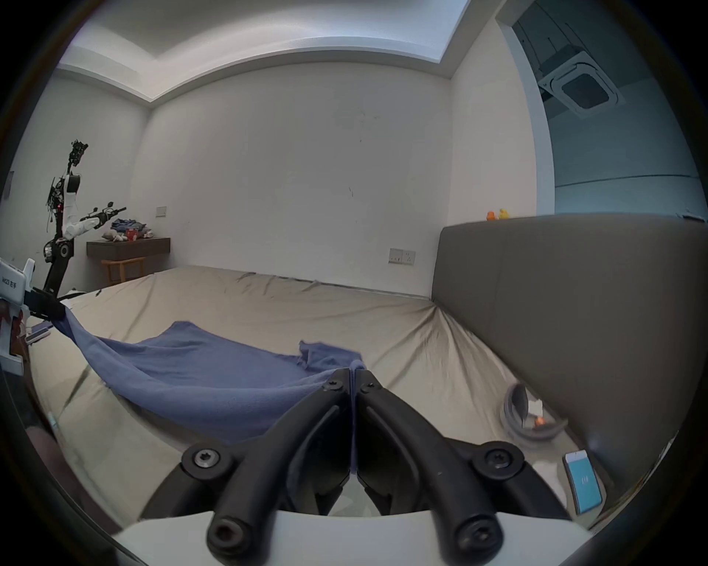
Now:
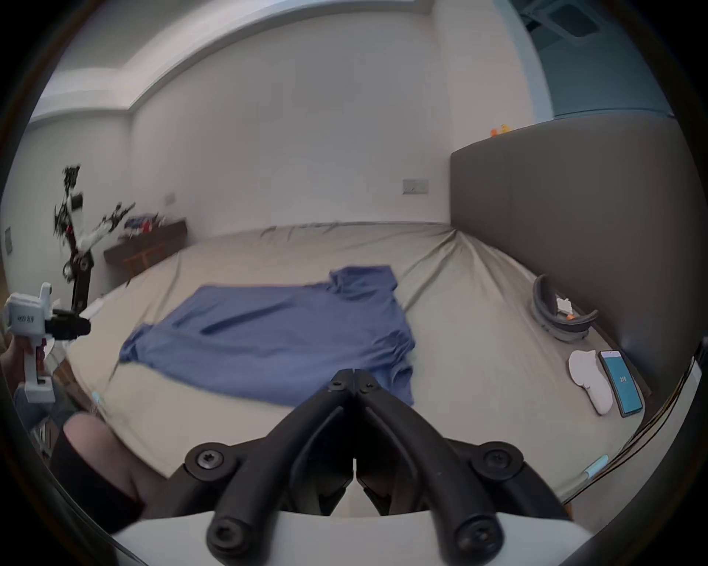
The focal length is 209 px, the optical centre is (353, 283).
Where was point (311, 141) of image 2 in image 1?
[308, 193]
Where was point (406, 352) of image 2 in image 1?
hidden
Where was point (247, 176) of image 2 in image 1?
[239, 213]
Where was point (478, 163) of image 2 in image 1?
[467, 245]
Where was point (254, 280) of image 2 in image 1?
[222, 339]
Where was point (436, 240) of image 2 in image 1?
[413, 321]
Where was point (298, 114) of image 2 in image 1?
[302, 162]
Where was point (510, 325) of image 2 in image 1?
[475, 433]
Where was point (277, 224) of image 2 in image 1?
[257, 272]
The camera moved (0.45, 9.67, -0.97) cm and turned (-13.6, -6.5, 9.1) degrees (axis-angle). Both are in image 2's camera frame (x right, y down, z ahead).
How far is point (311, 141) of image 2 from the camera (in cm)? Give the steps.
Match in image 1: (308, 193)
Lens distortion: too large to triangulate
Depth ≈ 117.5 cm
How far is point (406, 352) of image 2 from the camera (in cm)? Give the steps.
Match in image 1: hidden, so can't triangulate
Depth ≈ 30.0 cm
